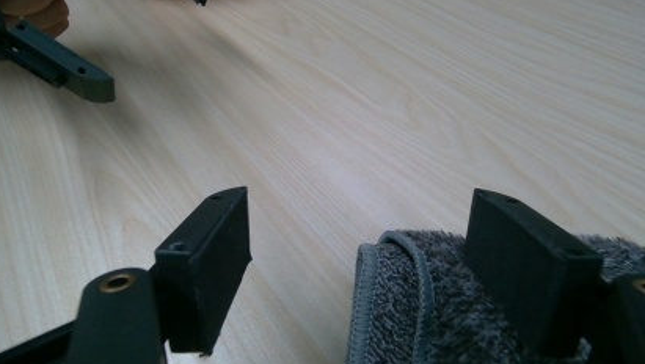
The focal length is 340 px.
Is the point at column 13, row 152 less than 0.09 meters out from the lens? Write 1 for yes and 0 for no.
=> 0
Is the point at column 278, row 245 less than 0.4 meters out from the lens? Write 1 for yes and 0 for no.
=> 1
Is the point at column 29, row 63 less than 0.3 meters out from the lens? Write 1 for yes and 0 for no.
=> 1
Is the point at column 305, row 291 less than 0.08 meters out from the lens? Write 1 for yes and 0 for no.
=> 0
Is the point at column 240, row 297 less than 0.3 meters out from the lens? Write 1 for yes and 0 for no.
=> 1
Is the point at column 628, row 254 less than 0.07 meters out from the lens? Write 1 for yes and 0 for no.
=> 0
How far is the point at column 341, row 71 from where the picture was taken?
=> 0.246 meters
Estimate, in the real 3D scene, the distance from the point at column 13, row 152 to the point at column 278, row 245.
=> 0.172 meters
